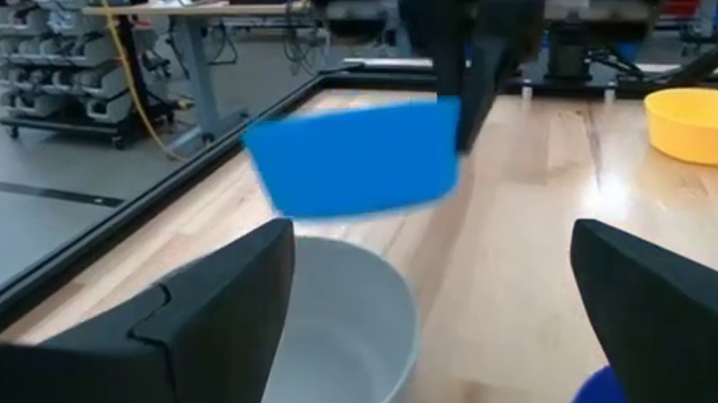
The TCP must translate sideways to align with the blue bowl at (348,162), by three centimetres to the left.
The approach depth from the fingertips to the blue bowl at (348,162) is about ten centimetres.
